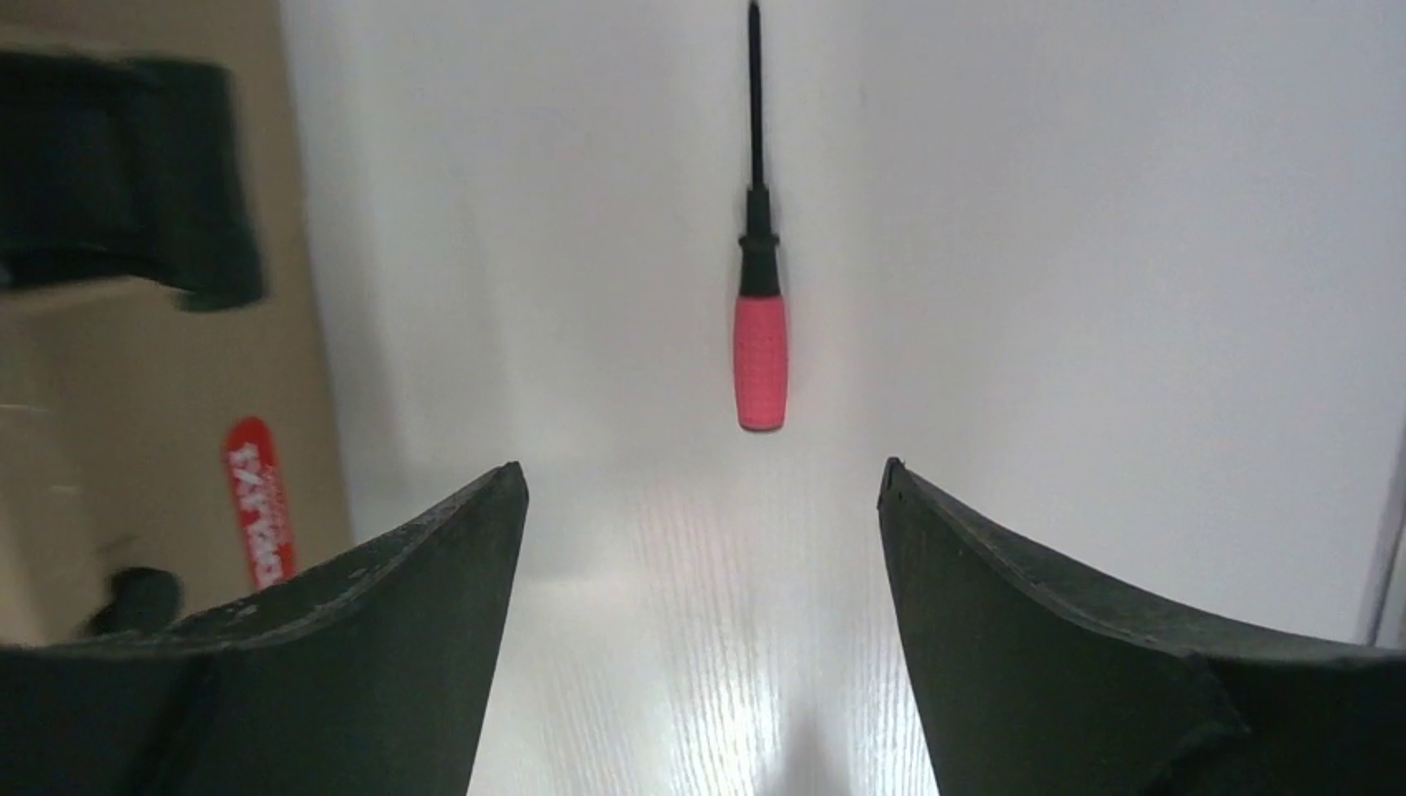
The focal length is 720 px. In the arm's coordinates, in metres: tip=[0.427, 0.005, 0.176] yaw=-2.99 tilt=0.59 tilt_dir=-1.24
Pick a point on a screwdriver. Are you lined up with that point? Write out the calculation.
Screwdriver: pixel (758, 322)
Going straight down, the gripper lands at: (745, 334)
Gap right in the picture ≈ 0.005 m
Gap up in the picture ≈ 0.004 m
Picture right, in the arm's axes = (cos(yaw), sin(yaw)) = (cos(-2.99), sin(-2.99)) = (-0.989, -0.151)
Picture up, in the arm's axes = (-sin(yaw), cos(yaw)) = (0.151, -0.989)
Move = gap right × picture right + gap up × picture up = 0.005 × (-0.989, -0.151) + 0.004 × (0.151, -0.989) = (-0.004, -0.005) m
Goal = tip + move = (0.427, 0.005) + (-0.004, -0.005) = (0.423, 0.000) m
Length of the move = √((-0.004)² + (-0.005)²) = 0.006 m
Lined up (within 0.02 m)? 0.006 < 0.02, so yes
